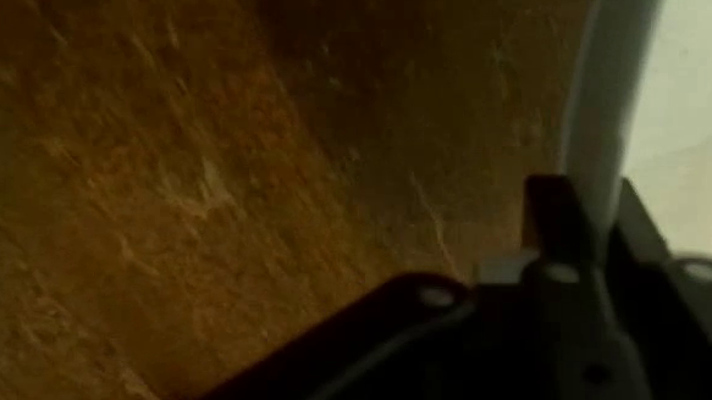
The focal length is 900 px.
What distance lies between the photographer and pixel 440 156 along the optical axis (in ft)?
0.99

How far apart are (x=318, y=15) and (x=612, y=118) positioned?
11.3 cm

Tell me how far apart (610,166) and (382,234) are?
0.15 metres

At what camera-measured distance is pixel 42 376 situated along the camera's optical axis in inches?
8.50

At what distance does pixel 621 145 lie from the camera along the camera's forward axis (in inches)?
5.78

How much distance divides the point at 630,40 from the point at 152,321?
0.472 ft

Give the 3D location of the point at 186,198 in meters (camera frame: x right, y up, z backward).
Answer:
(-0.042, 0.001, -0.229)

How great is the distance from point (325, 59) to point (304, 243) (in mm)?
55

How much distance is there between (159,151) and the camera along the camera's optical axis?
21.9 centimetres

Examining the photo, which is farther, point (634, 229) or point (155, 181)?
point (155, 181)

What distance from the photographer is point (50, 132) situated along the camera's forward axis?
0.20 metres

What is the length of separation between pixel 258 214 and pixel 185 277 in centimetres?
2.6

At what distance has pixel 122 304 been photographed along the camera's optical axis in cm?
22.6

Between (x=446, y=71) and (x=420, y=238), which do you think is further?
(x=420, y=238)

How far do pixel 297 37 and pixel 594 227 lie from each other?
0.12 m

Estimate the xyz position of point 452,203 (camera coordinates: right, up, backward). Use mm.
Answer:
(34, -1, -315)

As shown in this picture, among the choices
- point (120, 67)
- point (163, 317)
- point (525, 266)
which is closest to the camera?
point (525, 266)

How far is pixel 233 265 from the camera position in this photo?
9.78 inches

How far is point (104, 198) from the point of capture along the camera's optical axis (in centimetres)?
21.2

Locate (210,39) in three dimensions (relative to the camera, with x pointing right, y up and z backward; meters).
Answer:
(-0.035, 0.039, -0.218)

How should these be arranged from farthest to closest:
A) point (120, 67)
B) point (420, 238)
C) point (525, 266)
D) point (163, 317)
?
point (420, 238), point (163, 317), point (120, 67), point (525, 266)

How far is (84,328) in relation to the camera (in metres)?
0.22

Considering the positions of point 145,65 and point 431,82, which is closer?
point 145,65
